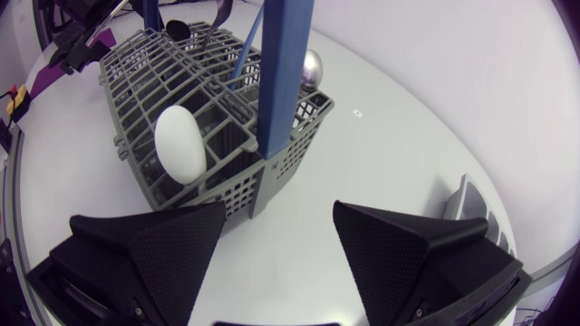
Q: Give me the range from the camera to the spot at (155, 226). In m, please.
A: Roughly 0.049m
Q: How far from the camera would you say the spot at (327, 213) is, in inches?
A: Roughly 9.1in
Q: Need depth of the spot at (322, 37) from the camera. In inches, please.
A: Roughly 22.3in
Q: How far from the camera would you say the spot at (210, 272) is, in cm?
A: Roughly 16.9cm
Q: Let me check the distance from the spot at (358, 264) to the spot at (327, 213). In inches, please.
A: Roughly 6.1in
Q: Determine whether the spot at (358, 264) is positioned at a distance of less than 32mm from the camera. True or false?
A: False
